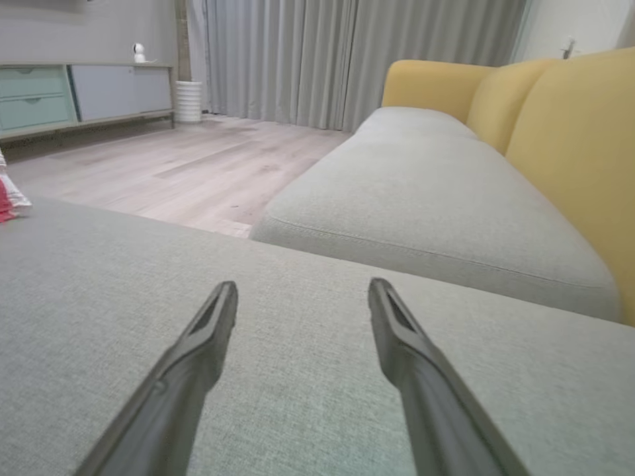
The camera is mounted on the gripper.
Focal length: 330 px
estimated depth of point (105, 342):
7.4 inches.
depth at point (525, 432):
6.6 inches.
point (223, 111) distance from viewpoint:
151.3 inches.
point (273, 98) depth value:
143.6 inches.
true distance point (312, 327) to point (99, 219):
12.0 inches.
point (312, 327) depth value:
8.8 inches.
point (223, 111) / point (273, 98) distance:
25.1 inches.
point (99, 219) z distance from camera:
14.6 inches.
